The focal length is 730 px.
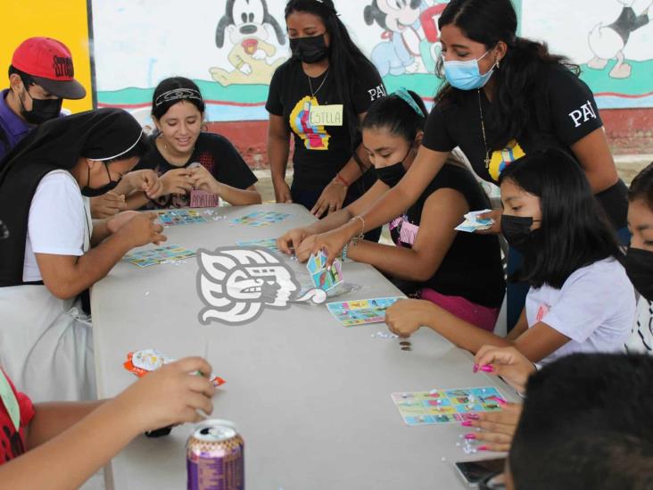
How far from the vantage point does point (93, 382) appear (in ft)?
7.05

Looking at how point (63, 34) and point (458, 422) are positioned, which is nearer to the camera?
point (458, 422)

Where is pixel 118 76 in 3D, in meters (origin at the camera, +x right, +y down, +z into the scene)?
(-2.12, -1.72, 7.43)

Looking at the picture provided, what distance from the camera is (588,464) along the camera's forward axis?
0.58 meters

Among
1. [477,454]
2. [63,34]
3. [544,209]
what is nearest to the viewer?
[477,454]

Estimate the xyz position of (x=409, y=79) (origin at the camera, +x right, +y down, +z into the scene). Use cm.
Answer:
(96, -192, 848)

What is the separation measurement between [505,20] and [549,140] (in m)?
0.39

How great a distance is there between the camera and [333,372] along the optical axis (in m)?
1.48

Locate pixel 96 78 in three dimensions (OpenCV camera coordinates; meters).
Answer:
(-2.29, -1.66, 7.29)

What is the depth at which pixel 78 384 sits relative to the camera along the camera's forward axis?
2102 millimetres

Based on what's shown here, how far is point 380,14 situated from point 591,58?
2.76 metres

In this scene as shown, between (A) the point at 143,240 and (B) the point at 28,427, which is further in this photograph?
(A) the point at 143,240

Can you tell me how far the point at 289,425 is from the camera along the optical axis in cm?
126

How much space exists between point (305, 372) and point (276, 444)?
295 mm

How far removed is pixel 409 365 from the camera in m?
1.51

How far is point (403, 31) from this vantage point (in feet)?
27.4

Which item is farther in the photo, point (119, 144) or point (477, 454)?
point (119, 144)

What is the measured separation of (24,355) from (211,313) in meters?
0.60

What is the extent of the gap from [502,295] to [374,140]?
70cm

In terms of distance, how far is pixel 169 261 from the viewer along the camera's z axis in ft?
7.63

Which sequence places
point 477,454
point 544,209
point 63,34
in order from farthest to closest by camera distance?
point 63,34, point 544,209, point 477,454

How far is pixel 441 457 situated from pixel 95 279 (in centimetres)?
129

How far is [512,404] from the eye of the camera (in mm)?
1313
